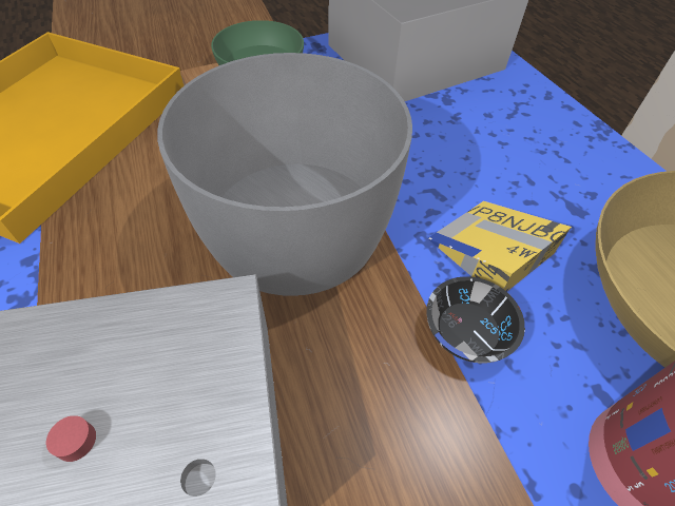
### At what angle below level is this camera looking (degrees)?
52

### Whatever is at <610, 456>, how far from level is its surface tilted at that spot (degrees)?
89

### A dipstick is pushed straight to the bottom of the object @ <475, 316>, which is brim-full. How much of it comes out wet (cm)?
1.3

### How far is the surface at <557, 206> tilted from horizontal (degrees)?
0

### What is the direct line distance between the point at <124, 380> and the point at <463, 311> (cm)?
17.2

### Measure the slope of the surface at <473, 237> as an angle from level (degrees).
24

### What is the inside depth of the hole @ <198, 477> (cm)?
0.7

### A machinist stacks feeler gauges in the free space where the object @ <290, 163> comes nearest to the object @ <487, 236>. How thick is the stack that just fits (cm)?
3.0

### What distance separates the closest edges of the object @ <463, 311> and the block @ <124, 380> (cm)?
8.2

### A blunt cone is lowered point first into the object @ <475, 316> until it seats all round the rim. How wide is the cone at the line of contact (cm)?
4.5

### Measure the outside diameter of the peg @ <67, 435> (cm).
1.4

